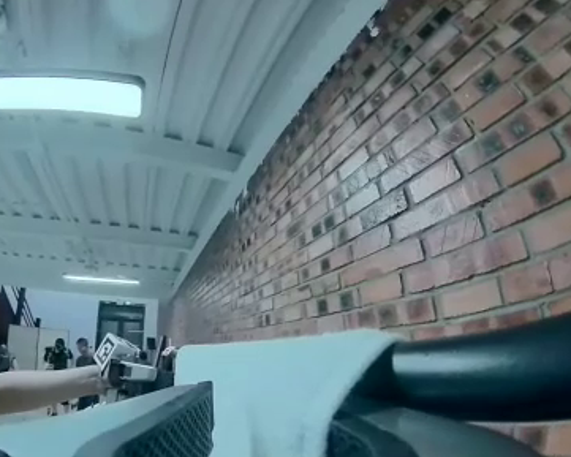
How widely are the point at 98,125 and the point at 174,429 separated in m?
1.894

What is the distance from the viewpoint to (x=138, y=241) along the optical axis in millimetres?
2546

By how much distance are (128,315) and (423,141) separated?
6.185 meters

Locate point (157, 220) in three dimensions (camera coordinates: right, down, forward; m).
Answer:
(-1.441, -0.126, 2.469)

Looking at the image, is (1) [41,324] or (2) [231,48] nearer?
(2) [231,48]

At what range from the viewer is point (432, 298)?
432 mm

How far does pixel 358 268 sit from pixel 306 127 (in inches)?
23.98

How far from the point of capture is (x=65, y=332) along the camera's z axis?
405.9 centimetres

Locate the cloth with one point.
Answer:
[274, 413]

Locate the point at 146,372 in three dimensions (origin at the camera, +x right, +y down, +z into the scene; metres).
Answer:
(-0.240, 0.250, 0.322)

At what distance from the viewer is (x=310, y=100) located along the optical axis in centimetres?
94.8

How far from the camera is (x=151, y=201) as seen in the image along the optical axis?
2.153 metres

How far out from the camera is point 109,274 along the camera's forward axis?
10.810ft

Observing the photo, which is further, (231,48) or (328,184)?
(231,48)

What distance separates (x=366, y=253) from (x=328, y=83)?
659 mm

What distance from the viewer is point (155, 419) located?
0.055m

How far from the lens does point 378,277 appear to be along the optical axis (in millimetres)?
553

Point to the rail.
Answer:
(551, 350)

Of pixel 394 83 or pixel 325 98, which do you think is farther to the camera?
pixel 325 98
